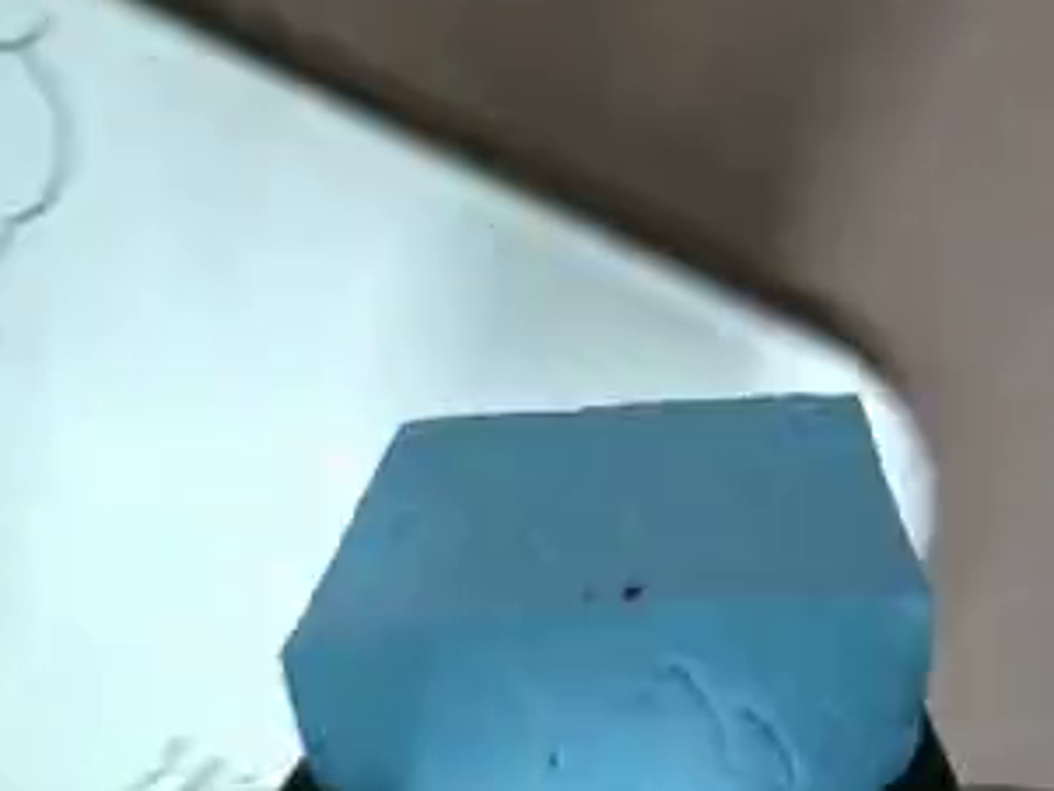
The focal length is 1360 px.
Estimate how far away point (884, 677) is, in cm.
11.8
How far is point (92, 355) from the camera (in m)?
0.27
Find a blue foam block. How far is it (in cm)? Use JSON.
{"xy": [604, 663], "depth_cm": 11.6}
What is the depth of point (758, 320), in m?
0.25
